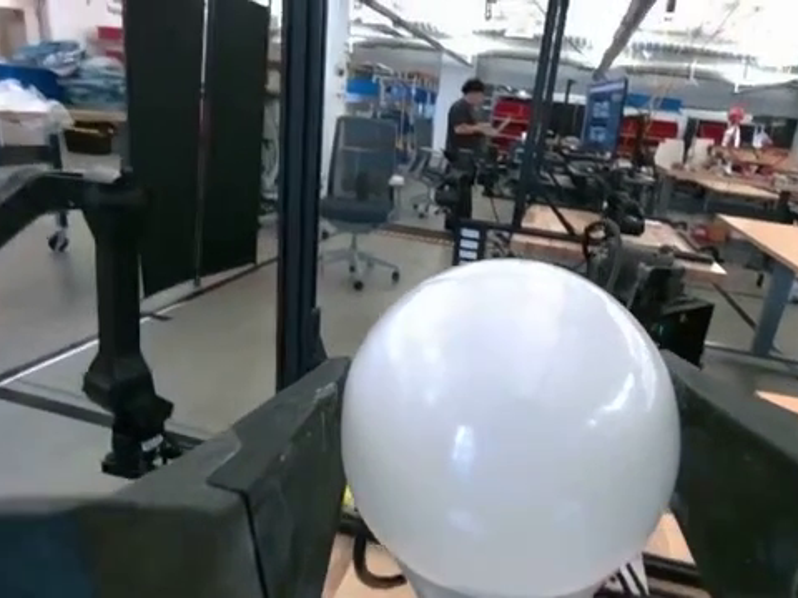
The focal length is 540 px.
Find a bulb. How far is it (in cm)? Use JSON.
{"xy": [511, 426], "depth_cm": 8.3}
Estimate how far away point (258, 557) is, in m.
0.064
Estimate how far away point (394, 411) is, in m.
0.087
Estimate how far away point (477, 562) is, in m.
0.082
